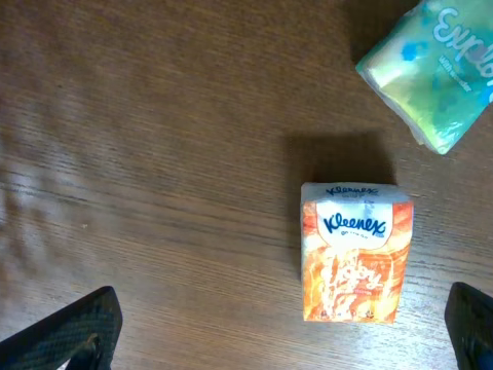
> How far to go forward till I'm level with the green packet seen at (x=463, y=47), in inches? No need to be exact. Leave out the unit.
3
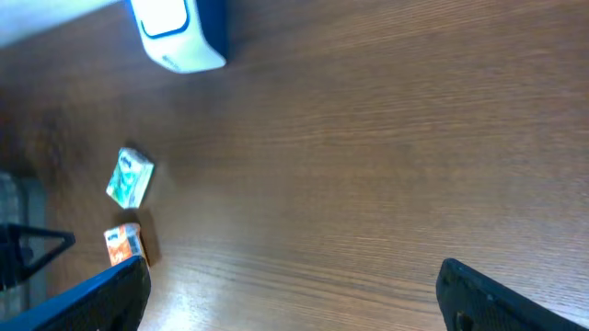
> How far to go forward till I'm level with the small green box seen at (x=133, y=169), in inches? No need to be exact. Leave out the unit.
12
